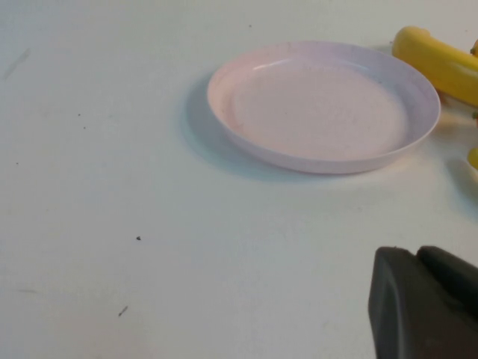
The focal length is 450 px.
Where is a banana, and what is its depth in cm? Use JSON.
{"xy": [441, 63], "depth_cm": 38.6}
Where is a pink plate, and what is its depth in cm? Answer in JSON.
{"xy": [321, 105], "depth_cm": 38.7}
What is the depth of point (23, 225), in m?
0.29
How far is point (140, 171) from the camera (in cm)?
32.8
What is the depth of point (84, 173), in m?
0.33
